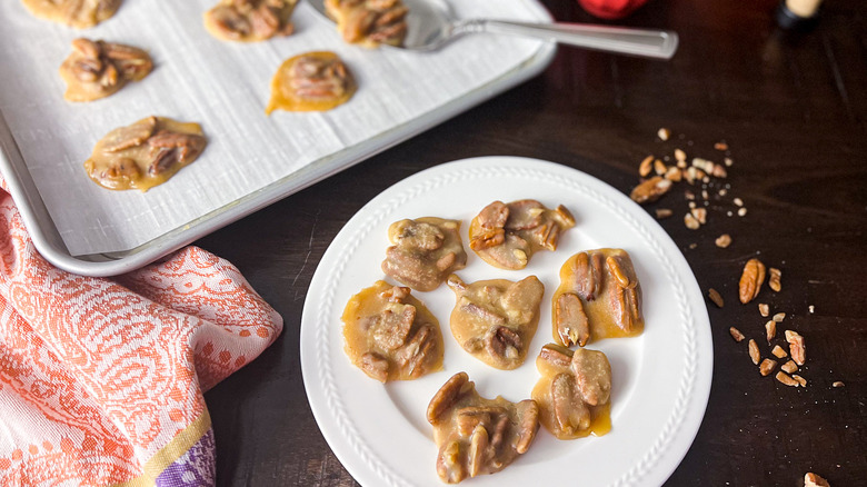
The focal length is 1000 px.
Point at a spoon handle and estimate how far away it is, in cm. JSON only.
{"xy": [588, 37], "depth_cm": 54.3}
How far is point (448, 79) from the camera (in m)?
0.55
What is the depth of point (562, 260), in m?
0.49
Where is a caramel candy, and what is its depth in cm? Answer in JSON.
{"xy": [145, 153], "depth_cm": 50.5}
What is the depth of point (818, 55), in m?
0.58
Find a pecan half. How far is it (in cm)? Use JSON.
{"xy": [129, 135], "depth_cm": 50.9}
